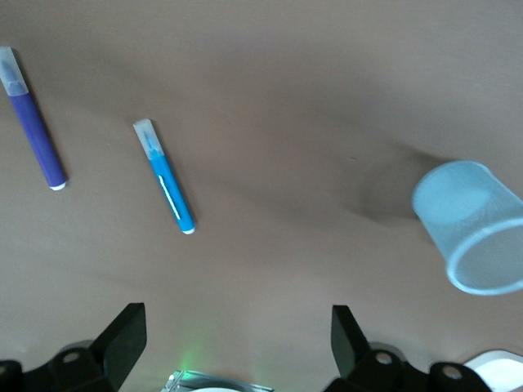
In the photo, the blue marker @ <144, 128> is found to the left of the gripper.
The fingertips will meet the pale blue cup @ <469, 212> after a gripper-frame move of 183 millimetres to the right, 35 millimetres up and 100 millimetres forward.
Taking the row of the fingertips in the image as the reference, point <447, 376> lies below it.
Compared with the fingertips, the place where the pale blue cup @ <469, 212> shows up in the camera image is higher.
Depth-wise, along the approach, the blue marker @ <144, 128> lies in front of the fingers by 136 millimetres.
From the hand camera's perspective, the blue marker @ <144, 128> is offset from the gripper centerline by 107 millimetres up.
